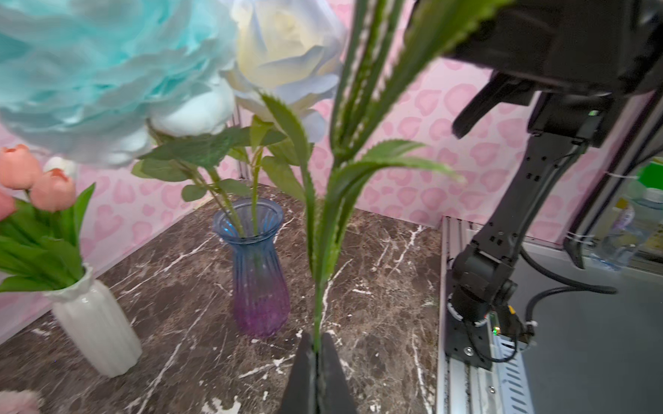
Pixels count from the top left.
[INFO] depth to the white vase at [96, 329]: 33 cm
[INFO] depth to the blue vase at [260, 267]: 39 cm
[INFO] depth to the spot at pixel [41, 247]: 26 cm
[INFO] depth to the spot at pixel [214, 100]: 9 cm
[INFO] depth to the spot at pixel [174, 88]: 8 cm
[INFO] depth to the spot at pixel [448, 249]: 67 cm
